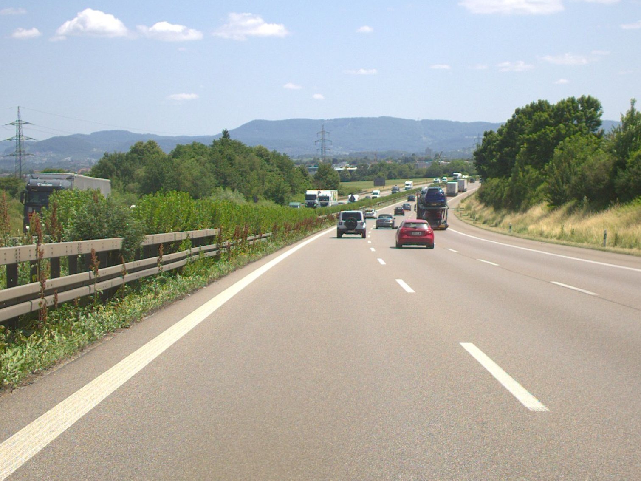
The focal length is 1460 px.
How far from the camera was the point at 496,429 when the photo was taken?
10.6m

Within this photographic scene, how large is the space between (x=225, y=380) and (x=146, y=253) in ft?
37.8

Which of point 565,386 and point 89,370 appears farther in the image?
point 89,370

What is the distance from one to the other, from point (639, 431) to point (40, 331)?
8300 mm

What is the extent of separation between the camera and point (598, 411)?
1176 cm

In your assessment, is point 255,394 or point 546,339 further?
point 546,339

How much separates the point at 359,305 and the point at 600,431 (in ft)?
47.7

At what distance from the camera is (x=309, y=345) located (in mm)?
17307

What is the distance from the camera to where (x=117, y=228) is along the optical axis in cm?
2405

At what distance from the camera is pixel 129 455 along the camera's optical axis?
9.35 metres

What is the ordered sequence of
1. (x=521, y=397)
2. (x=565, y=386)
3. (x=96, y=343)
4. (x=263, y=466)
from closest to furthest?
(x=263, y=466) < (x=521, y=397) < (x=565, y=386) < (x=96, y=343)

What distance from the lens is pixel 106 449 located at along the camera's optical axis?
9.58 meters

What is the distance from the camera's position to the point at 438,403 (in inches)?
474

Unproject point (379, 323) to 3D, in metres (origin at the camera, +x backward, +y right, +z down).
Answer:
(-20.89, 0.84, 1.18)

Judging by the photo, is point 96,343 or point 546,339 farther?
point 546,339

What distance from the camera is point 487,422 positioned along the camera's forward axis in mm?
10967

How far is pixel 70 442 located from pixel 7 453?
1.84 feet

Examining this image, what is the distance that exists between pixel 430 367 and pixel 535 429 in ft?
14.1

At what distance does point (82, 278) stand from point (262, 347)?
386 centimetres

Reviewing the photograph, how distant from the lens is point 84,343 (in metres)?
16.0

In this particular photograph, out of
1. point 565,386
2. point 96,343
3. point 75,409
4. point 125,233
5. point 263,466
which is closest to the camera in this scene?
point 263,466

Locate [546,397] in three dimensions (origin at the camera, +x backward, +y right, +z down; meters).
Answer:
(-12.53, 1.95, 1.34)

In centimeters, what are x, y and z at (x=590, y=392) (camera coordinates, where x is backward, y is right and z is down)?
(-1287, 239, 134)
